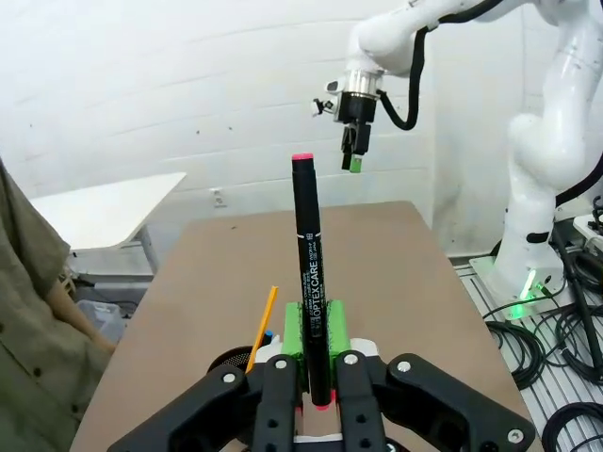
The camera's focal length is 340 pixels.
Query: i need the depth for point <351, 128>
Give it in m. Digits only.
Result: 0.73
Query: How far is point <143, 69> to point <473, 84>, in m? Digits only.
Result: 1.73
Query: Guess how far point <187, 88> is from the lens. Give it in m. Digits only.
Result: 1.60
Query: Assess if point <473, 84> is at a larger distance from the camera than point <332, 426>. True or false?
Result: True.
